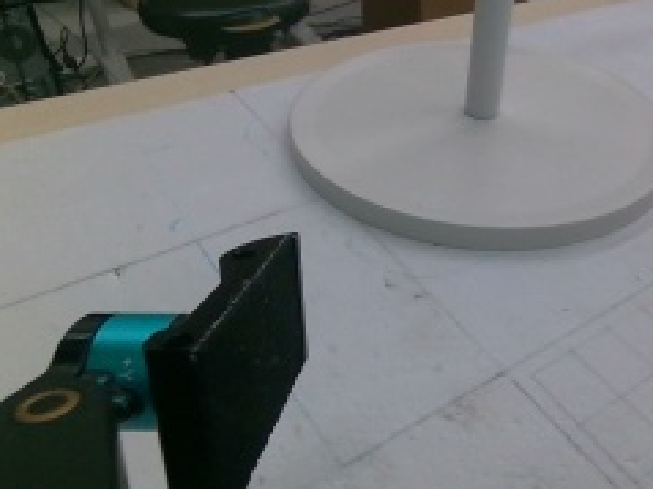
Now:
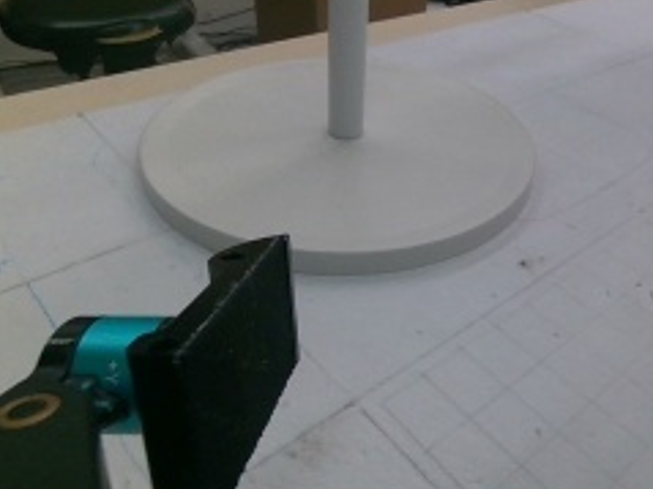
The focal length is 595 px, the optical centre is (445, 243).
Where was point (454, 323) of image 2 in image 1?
[599, 303]
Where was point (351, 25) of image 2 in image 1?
[496, 7]
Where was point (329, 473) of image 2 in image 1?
[484, 438]
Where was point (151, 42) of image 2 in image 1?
[269, 31]
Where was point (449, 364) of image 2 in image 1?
[596, 343]
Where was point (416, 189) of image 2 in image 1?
[555, 170]
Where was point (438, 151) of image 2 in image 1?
[574, 133]
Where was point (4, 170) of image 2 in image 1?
[170, 139]
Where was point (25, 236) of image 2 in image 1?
[193, 199]
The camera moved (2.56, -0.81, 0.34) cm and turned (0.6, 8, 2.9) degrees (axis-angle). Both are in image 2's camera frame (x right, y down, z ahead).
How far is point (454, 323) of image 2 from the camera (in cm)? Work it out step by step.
Same point in image 1: (599, 303)
Lens distortion: small
Corrected for the turn = (599, 303) rotated by (-0.6, -8, -2.9) degrees = (516, 302)
Disparity in x = 516 − 454 = 62 px
Pixels from centre = 516 − 445 = 71 px
Depth = (focal length × move right − pixels from centre × move ahead) / disparity = (595 × 2.56 − 71 × 0.34) / 62 = (1523.2 − 24.14) / 62 = 1499.06 / 62 = 24.2 cm
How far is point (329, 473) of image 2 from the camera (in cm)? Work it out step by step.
Same point in image 1: (484, 438)
Lens distortion: small
Corrected for the turn = (484, 438) rotated by (-0.6, -8, -2.9) degrees = (411, 445)
Disparity in x = 411 − 329 = 82 px
Pixels from centre = 411 − 445 = -34 px
Depth = (focal length × move right − pixels from centre × move ahead) / disparity = (595 × 2.56 − (-34) × 0.34) / 82 = (1523.2 − (-11.56)) / 82 = 1534.76 / 82 = 18.7 cm
